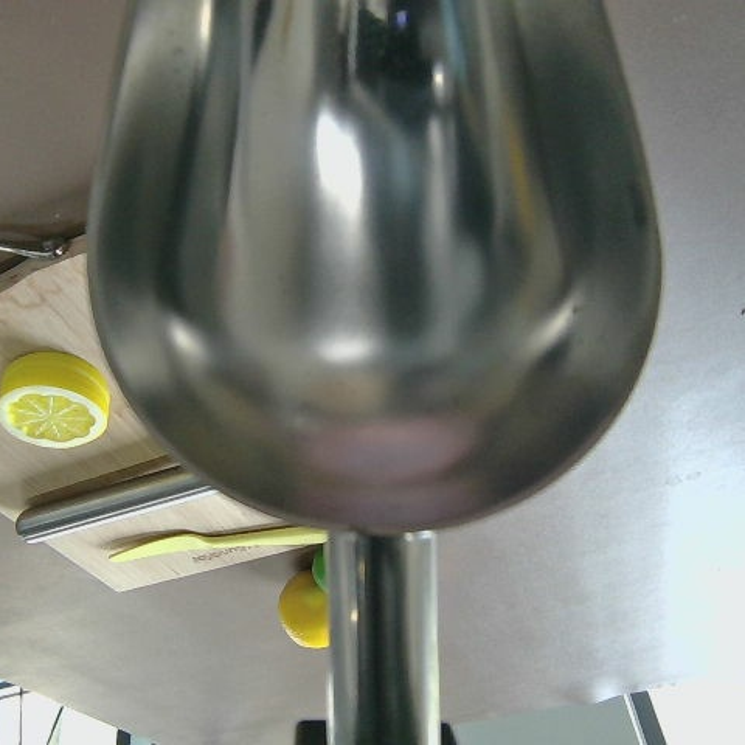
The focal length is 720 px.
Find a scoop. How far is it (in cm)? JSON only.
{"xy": [374, 236], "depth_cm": 10.9}
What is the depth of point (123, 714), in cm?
93.3
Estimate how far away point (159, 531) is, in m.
0.55
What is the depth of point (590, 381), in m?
0.12
